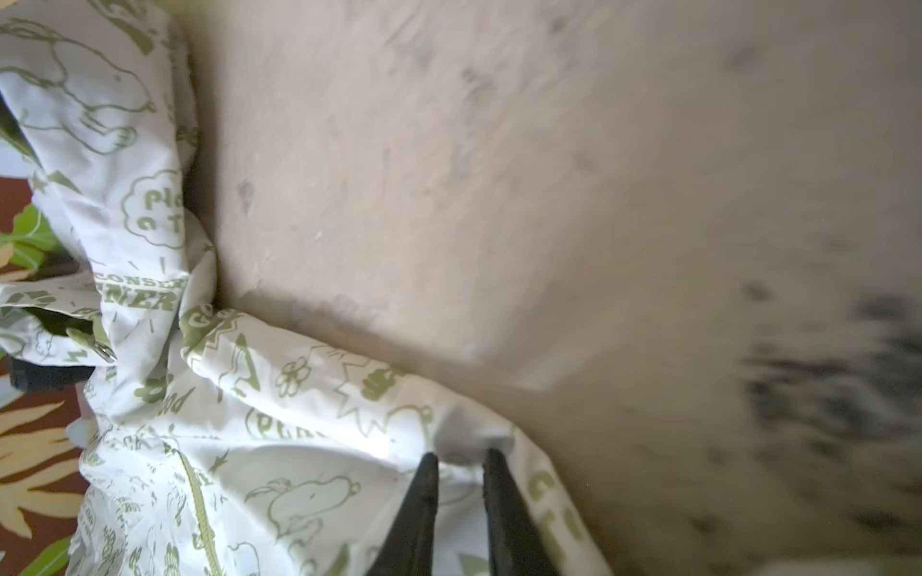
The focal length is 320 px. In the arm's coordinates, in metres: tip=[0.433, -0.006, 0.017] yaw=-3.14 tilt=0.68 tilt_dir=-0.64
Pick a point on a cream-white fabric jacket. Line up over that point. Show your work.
Cream-white fabric jacket: pixel (248, 449)
Where the gripper would land: (460, 471)
Gap right in the picture ≈ -0.118 m
Gap up in the picture ≈ -0.028 m, after correcting for the viewing angle (in raw pixels, the point is above the landing spot)
Picture right, in the arm's axes = (cos(yaw), sin(yaw)) = (cos(-3.14), sin(-3.14)) = (-1.000, -0.002)
Picture up, in the arm's axes = (-sin(yaw), cos(yaw)) = (0.002, -1.000)
Move = gap right × picture right + gap up × picture up = -0.118 × (-1.000, -0.002) + (-0.028) × (0.002, -1.000) = (0.118, 0.028) m
Goal = tip + move = (0.433, -0.006) + (0.118, 0.028) = (0.551, 0.022) m
Distance to move = √(0.118² + 0.028²) = 0.121 m
Lined up to begin with (within 0.02 m)? 0.121 ≥ 0.02, so no
